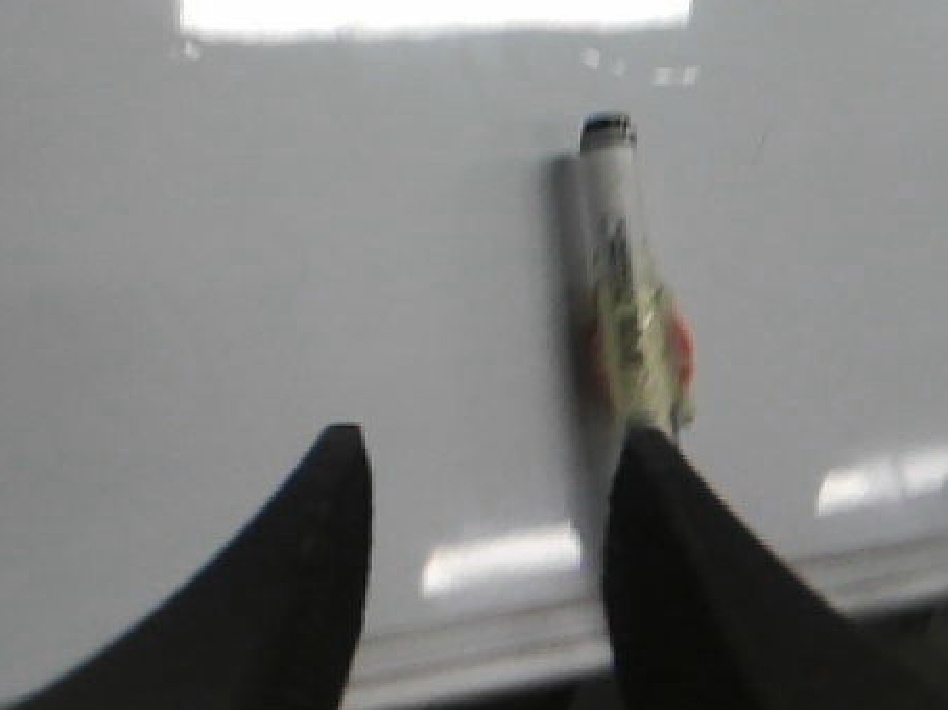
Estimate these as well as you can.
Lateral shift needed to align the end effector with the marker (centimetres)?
Best guess: 3.9cm right.
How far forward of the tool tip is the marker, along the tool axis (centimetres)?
14.3cm or so.
